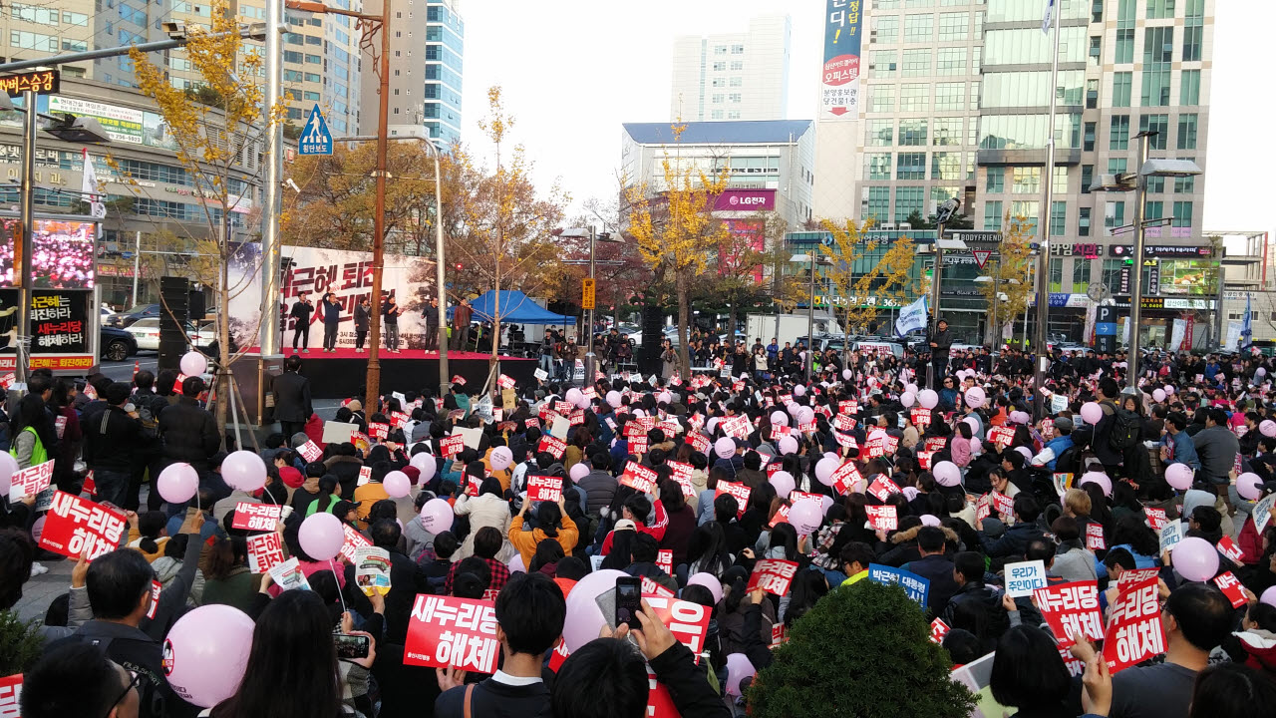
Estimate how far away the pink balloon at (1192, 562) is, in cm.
578.5
